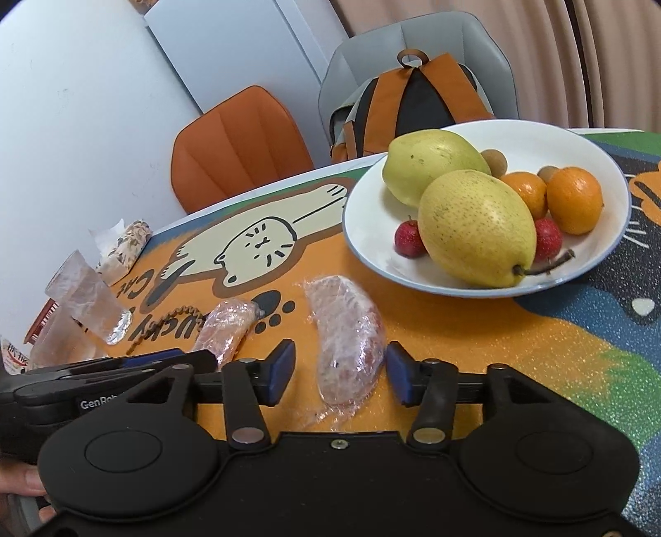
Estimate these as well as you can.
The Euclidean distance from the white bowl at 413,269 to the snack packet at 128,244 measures 57.8 centimetres.
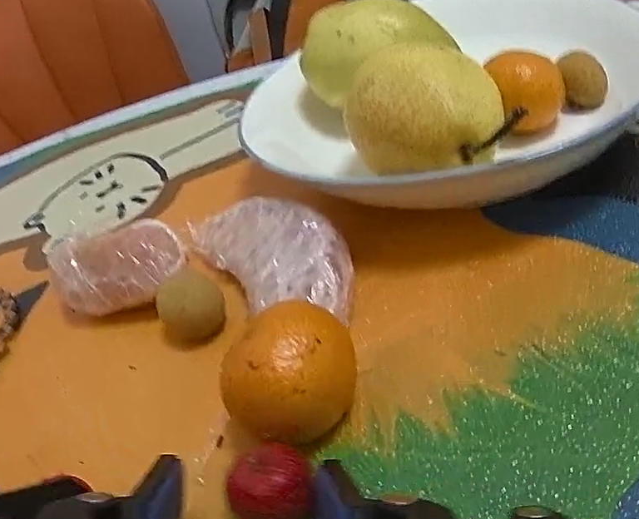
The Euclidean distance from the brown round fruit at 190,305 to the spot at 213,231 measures 5.0 centimetres.
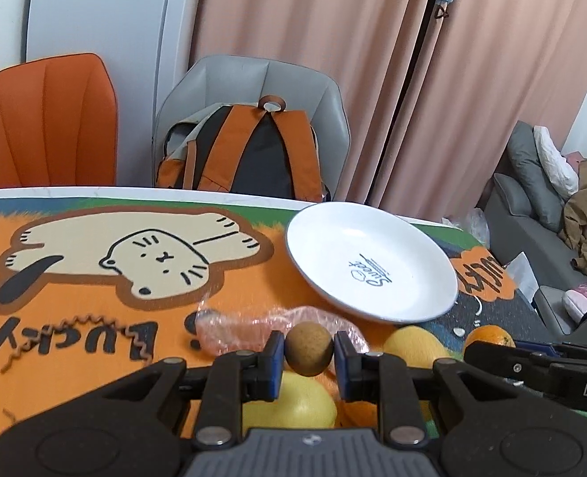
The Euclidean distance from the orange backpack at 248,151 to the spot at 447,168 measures 144.8 centimetres.
